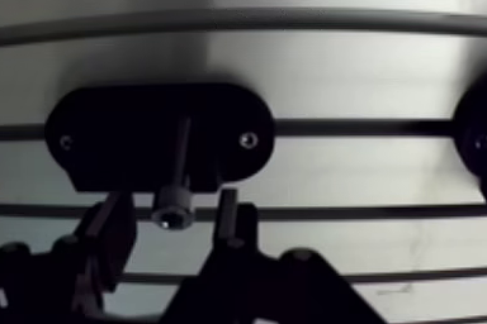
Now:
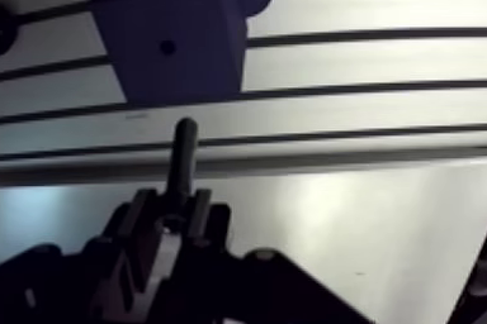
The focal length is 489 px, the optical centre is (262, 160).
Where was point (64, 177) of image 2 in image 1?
out of view
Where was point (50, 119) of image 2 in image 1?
hidden
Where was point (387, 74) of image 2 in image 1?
out of view
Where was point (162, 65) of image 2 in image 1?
out of view
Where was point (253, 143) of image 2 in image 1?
out of view
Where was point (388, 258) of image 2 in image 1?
out of view
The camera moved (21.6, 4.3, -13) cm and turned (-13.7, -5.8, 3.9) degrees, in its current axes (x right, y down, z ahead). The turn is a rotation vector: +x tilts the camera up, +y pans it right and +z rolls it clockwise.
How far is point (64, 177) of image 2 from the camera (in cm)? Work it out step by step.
In image 1: out of view, so can't triangulate
Estimated depth ≈ 46.1 cm
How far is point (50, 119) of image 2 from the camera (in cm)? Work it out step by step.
In image 1: hidden, so can't triangulate
Estimated depth ≈ 41.1 cm
